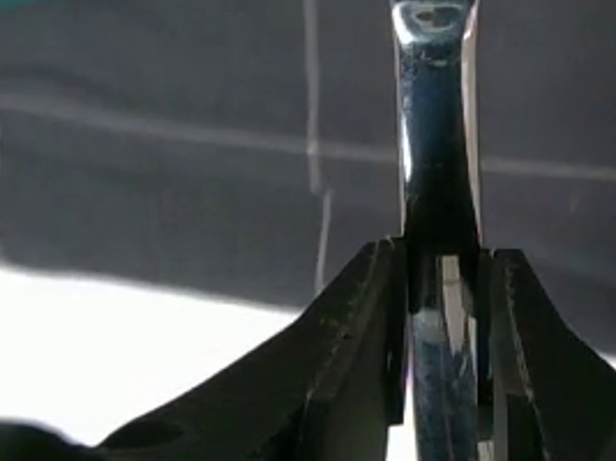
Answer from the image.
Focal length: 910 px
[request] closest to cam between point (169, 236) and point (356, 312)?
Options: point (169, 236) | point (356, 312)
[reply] point (356, 312)
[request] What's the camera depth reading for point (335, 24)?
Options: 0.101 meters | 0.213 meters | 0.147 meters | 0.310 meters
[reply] 0.213 meters
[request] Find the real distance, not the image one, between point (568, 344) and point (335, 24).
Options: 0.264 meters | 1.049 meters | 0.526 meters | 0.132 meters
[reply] 0.132 meters
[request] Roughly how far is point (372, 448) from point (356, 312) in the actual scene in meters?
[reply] 0.016 meters
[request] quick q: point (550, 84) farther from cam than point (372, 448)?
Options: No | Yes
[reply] Yes
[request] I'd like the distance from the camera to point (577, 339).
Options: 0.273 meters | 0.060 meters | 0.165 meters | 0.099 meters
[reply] 0.099 meters
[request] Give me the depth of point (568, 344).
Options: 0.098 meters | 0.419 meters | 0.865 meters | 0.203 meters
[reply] 0.098 meters
